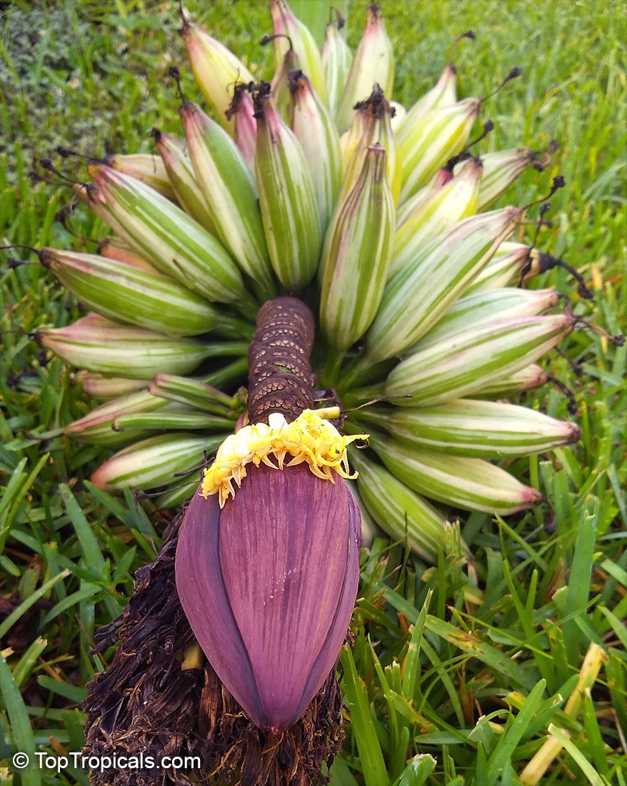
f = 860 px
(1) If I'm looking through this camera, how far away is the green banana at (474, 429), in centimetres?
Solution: About 54.6cm.
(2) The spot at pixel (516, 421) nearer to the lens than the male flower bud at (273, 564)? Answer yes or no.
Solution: No
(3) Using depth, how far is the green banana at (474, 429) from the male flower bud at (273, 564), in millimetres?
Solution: The distance is about 228mm.
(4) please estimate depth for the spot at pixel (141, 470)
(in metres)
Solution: That's 0.567m.
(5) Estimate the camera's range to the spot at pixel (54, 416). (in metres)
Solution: Around 0.717m.
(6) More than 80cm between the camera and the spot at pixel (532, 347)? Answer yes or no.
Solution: No
